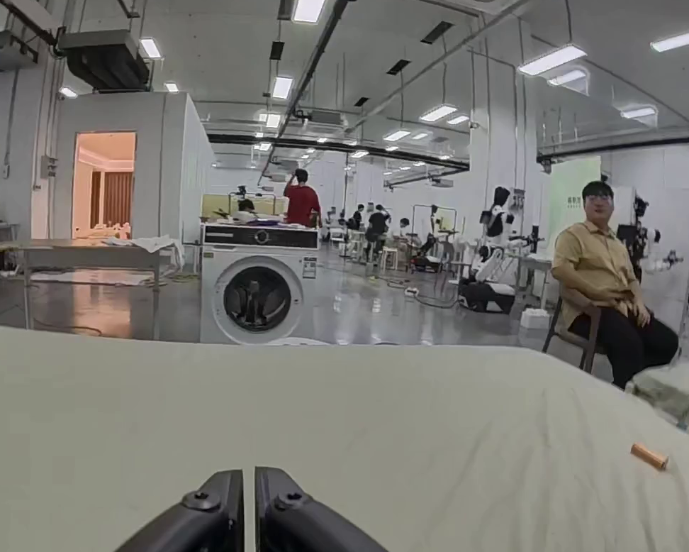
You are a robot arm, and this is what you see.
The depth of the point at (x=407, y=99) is 850 centimeters.
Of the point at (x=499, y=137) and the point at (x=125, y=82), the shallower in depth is the point at (x=125, y=82).
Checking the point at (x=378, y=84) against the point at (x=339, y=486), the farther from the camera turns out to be the point at (x=378, y=84).
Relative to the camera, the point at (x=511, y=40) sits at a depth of 672 centimeters.
